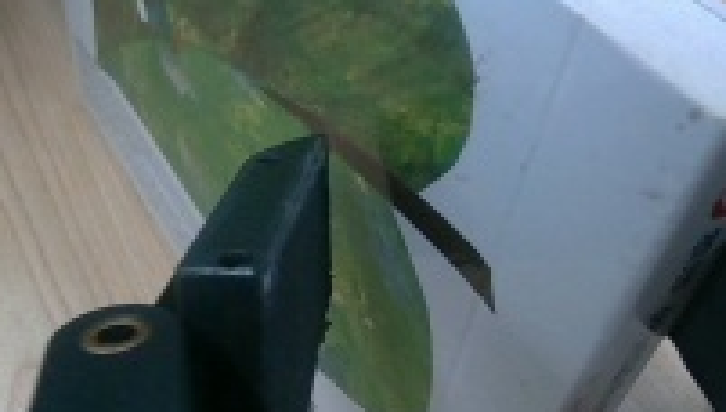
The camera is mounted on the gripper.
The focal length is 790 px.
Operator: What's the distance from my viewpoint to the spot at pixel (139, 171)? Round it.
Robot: I'd estimate 21 cm.
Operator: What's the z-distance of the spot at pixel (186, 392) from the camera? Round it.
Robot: Roughly 6 cm from the viewpoint.
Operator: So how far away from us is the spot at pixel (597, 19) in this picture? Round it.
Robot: It's 6 cm away.
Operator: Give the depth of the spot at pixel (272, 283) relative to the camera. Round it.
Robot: 7 cm from the camera.
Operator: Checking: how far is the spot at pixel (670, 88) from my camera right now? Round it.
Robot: Approximately 6 cm.
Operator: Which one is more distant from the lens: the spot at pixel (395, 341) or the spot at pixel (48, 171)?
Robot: The spot at pixel (48, 171) is farther.
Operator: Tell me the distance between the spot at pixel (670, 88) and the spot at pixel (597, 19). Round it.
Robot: Roughly 1 cm in a straight line.
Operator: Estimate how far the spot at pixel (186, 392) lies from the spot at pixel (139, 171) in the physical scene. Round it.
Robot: About 16 cm.
